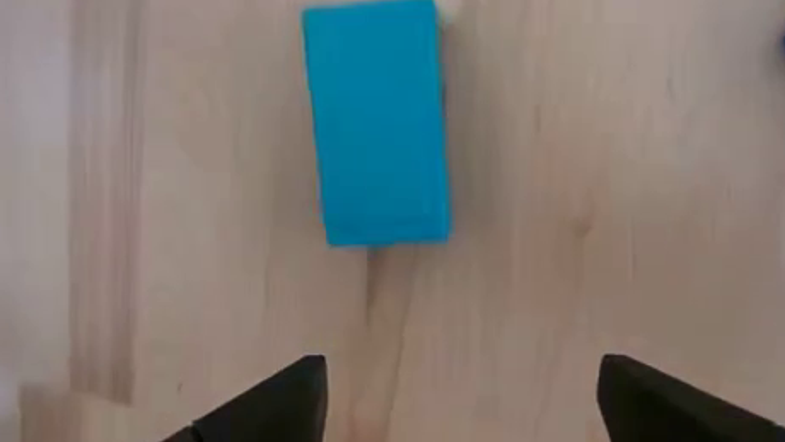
What's the distance from the claw tips to the blue block at (x=371, y=40)?
Answer:
8.4 cm.
